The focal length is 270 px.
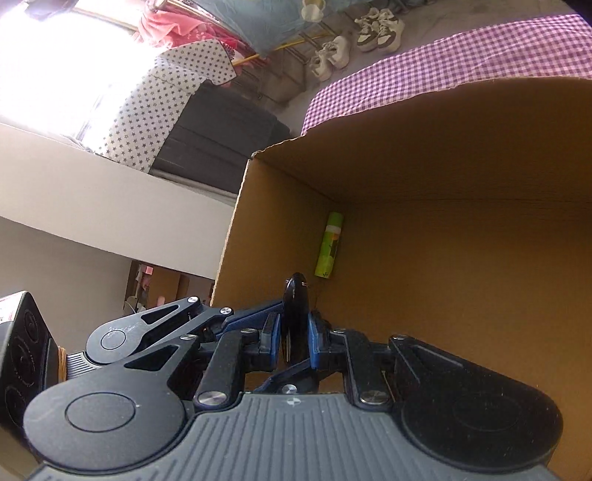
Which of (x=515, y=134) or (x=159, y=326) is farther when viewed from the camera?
(x=159, y=326)

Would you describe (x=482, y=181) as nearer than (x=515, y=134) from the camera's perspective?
No

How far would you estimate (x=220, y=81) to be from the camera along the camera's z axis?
0.983m

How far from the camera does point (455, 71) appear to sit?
19.8cm

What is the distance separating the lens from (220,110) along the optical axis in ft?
3.291

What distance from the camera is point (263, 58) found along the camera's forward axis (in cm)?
134.6

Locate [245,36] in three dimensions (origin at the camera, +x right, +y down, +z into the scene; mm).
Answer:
(-270, -1211, 1178)

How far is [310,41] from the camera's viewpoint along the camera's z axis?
1.241 metres

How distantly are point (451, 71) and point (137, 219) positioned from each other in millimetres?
888

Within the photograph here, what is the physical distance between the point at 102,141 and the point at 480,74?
1.038 metres

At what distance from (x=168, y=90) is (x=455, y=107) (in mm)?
1070

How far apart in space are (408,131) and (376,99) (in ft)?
0.633

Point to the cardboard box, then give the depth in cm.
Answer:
[462,177], 14.8 cm

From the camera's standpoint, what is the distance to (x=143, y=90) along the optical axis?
78.6cm

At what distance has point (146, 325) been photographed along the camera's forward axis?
0.528ft

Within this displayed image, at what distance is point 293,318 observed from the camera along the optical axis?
4.97 inches

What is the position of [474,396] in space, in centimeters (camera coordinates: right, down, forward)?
(4.4, 3.5, 5.0)

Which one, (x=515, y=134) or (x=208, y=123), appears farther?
(x=208, y=123)

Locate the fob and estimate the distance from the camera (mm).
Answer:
(293, 315), 126 mm
